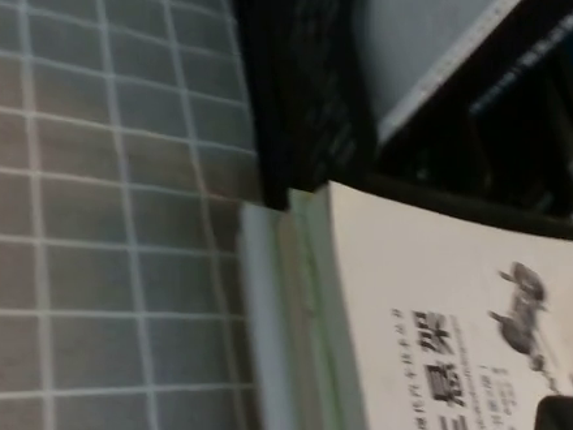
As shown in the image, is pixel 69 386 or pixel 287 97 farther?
pixel 287 97

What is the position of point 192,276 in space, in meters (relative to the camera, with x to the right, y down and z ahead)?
(-0.052, 0.034, 0.428)

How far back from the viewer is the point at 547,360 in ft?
1.383

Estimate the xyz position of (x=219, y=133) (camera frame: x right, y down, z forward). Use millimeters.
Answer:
(-43, -52, 503)

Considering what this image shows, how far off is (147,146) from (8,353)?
0.520 feet

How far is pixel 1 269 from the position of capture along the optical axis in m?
0.373

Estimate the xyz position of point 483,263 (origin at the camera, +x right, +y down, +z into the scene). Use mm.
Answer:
(109, 27, 433)

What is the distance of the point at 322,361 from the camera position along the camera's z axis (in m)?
0.365

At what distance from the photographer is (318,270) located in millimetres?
382

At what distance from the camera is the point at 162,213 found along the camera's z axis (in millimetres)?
442

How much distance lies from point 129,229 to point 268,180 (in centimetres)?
10.5

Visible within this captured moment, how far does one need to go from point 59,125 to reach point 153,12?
0.435 ft

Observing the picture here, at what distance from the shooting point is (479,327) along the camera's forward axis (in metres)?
0.403

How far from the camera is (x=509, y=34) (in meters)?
0.453

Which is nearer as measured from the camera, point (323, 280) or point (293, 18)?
point (323, 280)

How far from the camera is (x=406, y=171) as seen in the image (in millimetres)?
517

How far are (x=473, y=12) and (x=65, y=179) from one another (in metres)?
0.224

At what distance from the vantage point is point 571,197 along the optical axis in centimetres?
51.5

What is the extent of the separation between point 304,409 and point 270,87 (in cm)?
23.4

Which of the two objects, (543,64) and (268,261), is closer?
(268,261)

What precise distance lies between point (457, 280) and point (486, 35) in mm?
124
